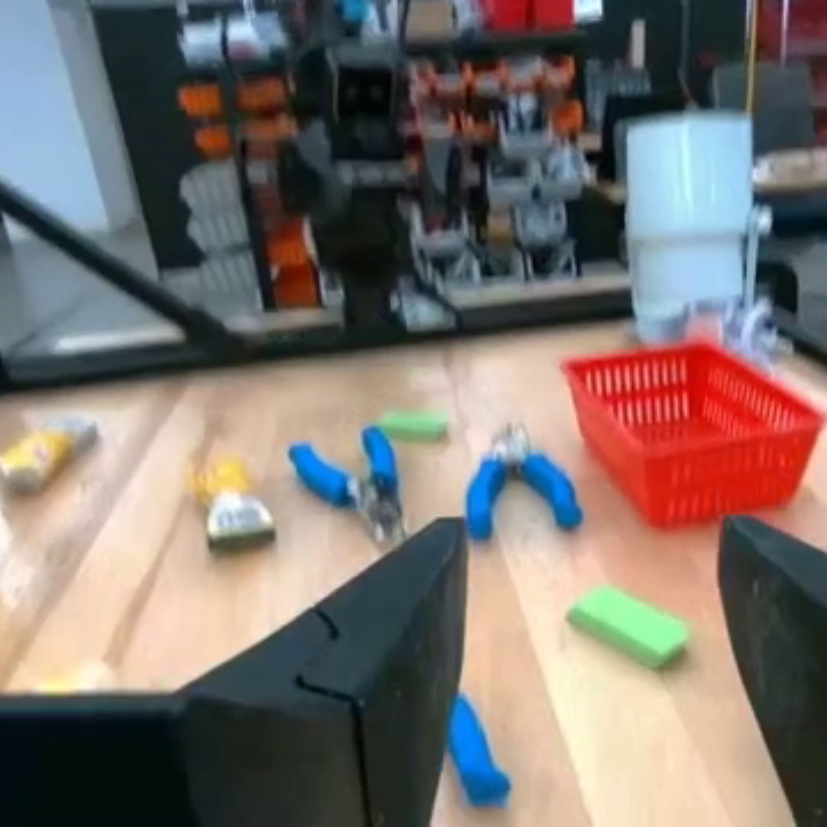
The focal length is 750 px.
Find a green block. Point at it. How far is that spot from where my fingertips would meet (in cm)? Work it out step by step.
Where the fingertips would meet: at (596, 544), depth ≈ 10.9 cm
Green block: at (630, 625), depth ≈ 33.4 cm
Ahead = object depth − fingertip depth = 33.4 − 10.9 = 22.5 cm
Right of the fingertips ≈ 3.7 cm
Down from the fingertips ≈ 7.5 cm
Straight-line distance = √(ahead² + right² + down²) = √(22.5² + 3.7² + 7.5²) = 24.0 cm
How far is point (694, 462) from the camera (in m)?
0.399
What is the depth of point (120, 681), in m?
0.332
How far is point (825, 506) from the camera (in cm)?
42.4
